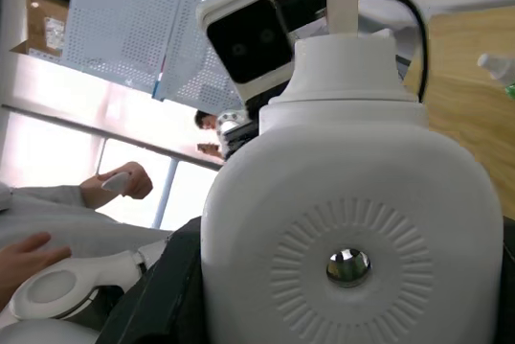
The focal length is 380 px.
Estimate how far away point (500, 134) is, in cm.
41.7
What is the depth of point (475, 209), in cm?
6.8
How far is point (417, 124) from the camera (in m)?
0.07
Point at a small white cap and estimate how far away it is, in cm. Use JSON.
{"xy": [504, 69], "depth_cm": 35.5}
